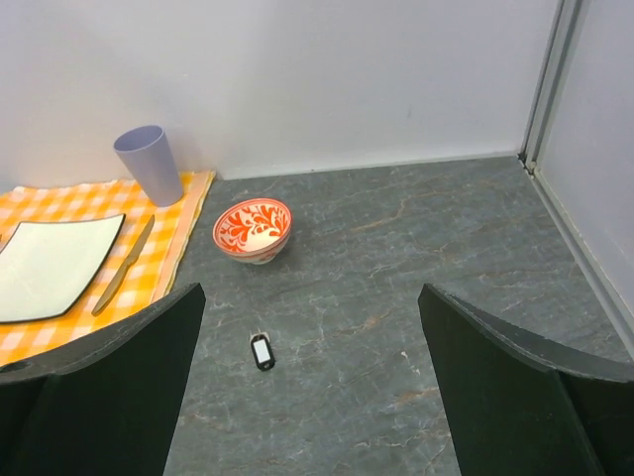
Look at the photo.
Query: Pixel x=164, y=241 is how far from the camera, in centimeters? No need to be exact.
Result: 63
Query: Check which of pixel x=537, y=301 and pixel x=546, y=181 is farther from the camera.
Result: pixel x=546, y=181
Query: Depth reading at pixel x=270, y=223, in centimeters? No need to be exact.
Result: 60
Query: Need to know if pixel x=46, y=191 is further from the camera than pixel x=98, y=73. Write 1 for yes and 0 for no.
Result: 1
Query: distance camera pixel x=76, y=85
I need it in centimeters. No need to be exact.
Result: 67
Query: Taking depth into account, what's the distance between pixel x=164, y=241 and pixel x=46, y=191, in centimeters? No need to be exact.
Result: 39
